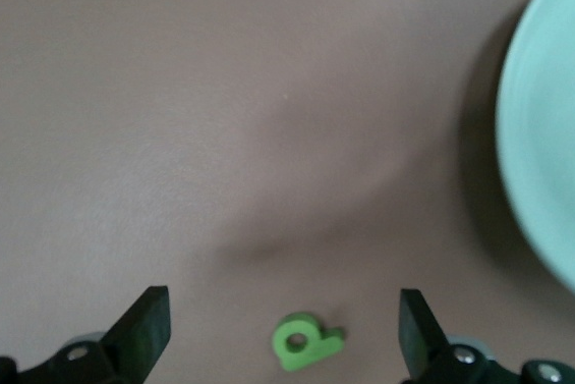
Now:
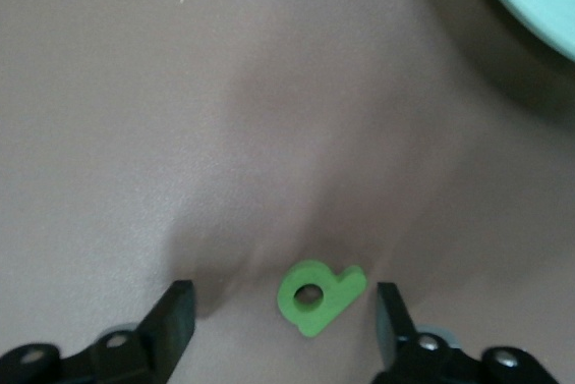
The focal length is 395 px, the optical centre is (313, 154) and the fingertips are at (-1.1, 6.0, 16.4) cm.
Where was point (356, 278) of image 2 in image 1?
[336, 341]
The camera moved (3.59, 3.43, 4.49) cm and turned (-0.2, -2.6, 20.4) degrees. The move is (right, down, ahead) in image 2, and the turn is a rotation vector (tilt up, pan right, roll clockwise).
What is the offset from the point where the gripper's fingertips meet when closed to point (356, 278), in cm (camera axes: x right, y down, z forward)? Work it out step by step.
In image 1: (336, 341)
Lens distortion: small
Without the rotation = (336, 341) rotated by (0.2, 2.6, -20.4) degrees = (418, 318)
Shift in x = 418 − 356 = 62 px
Pixels from centre = 418 − 313 = 105 px
Depth = (focal length × move right − pixels from centre × move ahead) / shift = (395 × 3.59 − 105 × 4.49) / 62 = (1418.05 − 471.45) / 62 = 946.6 / 62 = 15.3 cm
Right of the camera = (x − centre x) × depth / focal length = (356 − 313) × 15.3 / 395 = 1.7 cm
Down from the camera = (y − centre y) × depth / focal length = (278 − 154) × 15.3 / 395 = 4.8 cm
From the fingertips = (right, down, depth) − fingertips = (1.7, 4.8, 15.3) − (-1.1, 6.0, 16.4) = (2.8, -1.2, -1.1) cm
Is that point where the fingertips would close? maybe
